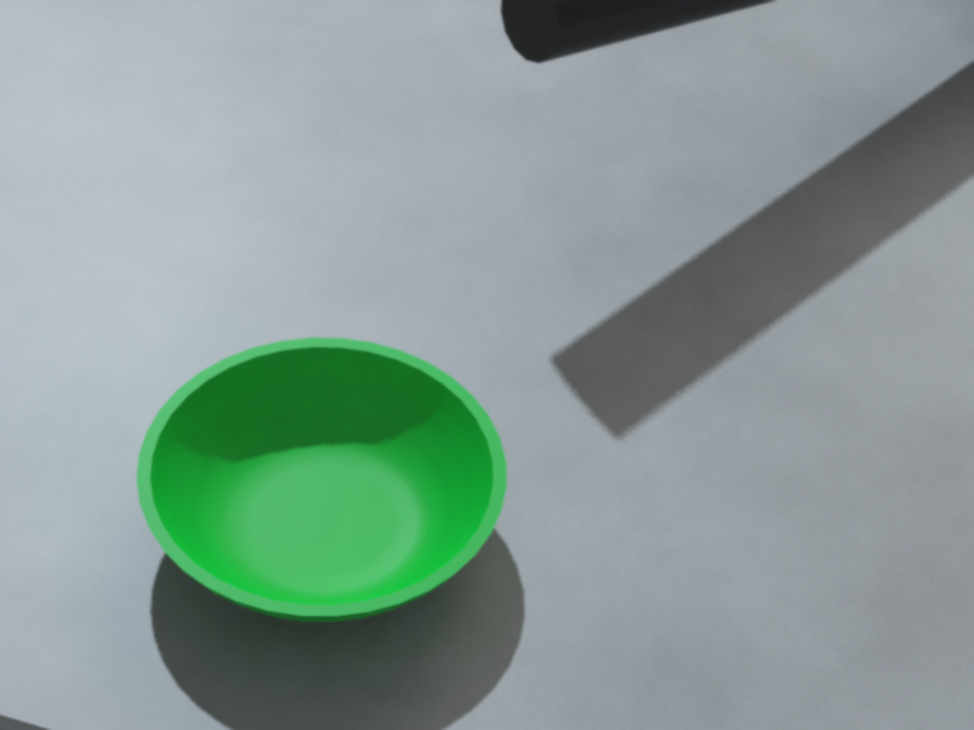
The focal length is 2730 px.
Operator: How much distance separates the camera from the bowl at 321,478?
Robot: 620 millimetres
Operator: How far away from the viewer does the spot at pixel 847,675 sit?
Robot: 593 millimetres
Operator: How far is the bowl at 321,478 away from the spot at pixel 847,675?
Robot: 126 millimetres
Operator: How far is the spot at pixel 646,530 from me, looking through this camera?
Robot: 618 millimetres
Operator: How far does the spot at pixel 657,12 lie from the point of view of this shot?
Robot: 650 millimetres
